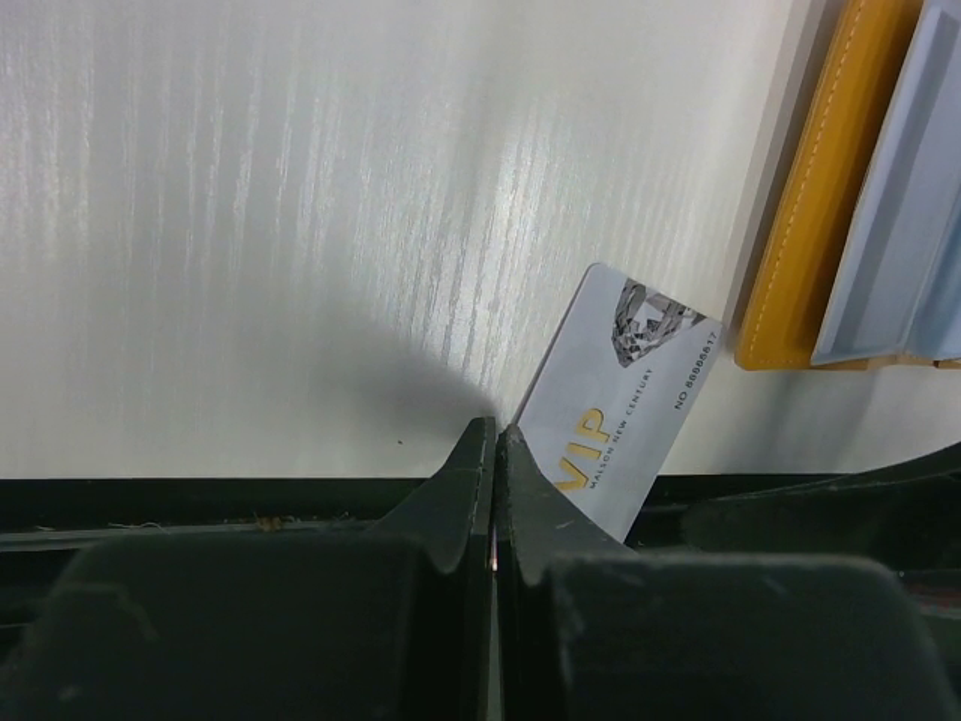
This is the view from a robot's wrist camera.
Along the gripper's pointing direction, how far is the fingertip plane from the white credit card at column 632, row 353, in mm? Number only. 23
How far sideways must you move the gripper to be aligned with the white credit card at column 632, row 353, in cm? 3.8 right
